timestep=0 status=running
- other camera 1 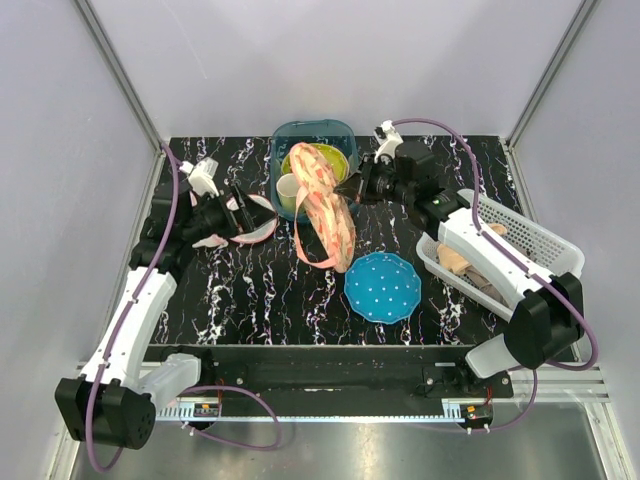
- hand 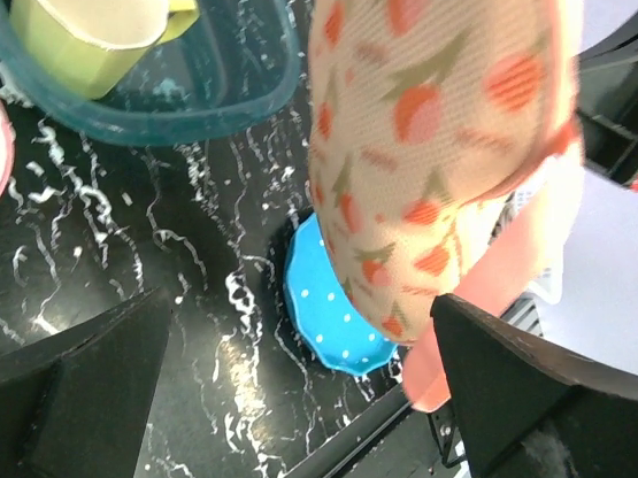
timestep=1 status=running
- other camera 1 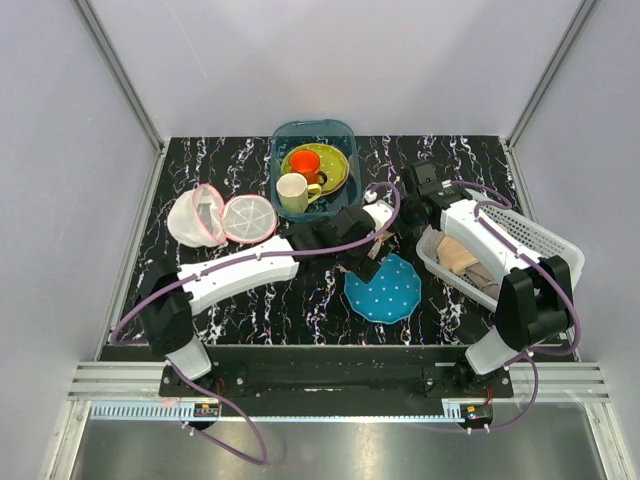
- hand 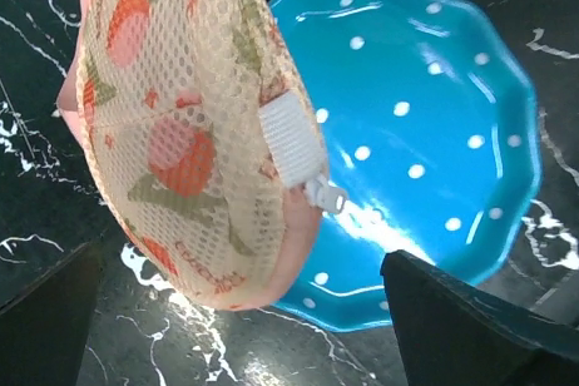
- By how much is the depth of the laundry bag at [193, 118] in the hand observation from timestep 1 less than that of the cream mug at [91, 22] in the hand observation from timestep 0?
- 0.139 m
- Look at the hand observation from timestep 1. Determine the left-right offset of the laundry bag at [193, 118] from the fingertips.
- left: 0.012 m
